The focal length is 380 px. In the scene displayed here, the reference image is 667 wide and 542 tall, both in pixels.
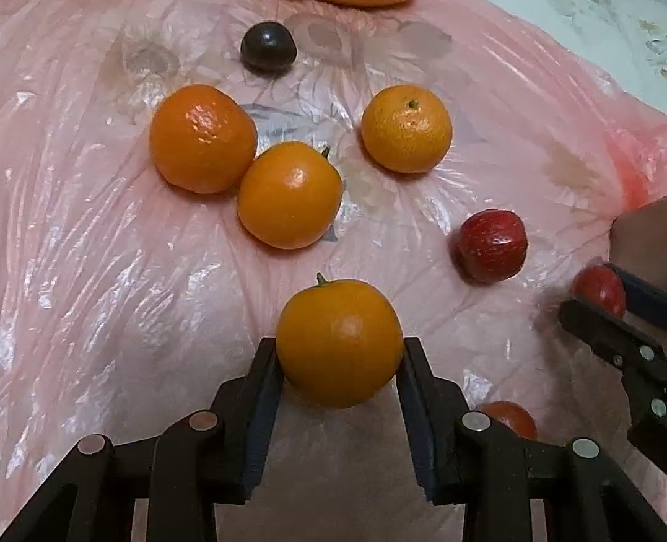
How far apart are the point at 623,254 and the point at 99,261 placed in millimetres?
331

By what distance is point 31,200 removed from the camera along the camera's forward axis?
0.362ft

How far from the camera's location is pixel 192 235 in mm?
135

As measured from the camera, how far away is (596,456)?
58 millimetres

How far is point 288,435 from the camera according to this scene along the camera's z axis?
0.400 ft

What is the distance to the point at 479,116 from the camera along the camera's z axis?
21.3cm

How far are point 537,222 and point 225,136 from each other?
6.94 inches

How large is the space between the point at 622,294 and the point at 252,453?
0.171 metres

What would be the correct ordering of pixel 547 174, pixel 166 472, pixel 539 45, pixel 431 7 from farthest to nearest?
pixel 539 45 > pixel 431 7 > pixel 547 174 > pixel 166 472

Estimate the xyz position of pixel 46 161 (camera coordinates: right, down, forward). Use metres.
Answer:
(-0.116, -0.042, 0.116)

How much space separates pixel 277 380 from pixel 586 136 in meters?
0.316

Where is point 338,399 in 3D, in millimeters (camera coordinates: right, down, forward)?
(1, 36, 102)

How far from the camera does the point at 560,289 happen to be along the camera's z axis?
0.188 metres

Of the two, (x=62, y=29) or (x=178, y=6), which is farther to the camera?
(x=178, y=6)

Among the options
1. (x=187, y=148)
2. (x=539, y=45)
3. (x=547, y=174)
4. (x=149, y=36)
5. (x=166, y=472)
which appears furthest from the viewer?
(x=539, y=45)

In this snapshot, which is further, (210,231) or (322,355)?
(210,231)

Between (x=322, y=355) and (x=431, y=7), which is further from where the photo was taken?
(x=431, y=7)

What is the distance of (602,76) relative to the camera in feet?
1.037

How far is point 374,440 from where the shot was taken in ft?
0.427

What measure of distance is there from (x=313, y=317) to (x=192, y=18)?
0.181m

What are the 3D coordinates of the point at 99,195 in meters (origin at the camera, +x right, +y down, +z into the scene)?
(-0.090, -0.028, 0.123)

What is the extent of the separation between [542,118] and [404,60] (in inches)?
4.73

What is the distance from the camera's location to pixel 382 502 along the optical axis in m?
0.122
